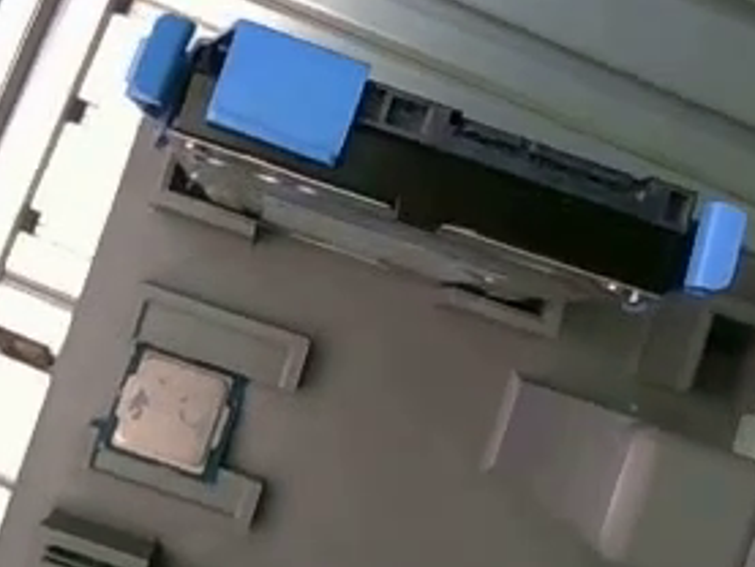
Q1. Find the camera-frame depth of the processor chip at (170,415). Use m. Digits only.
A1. 0.339

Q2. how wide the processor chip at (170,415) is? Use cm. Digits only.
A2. 3.5

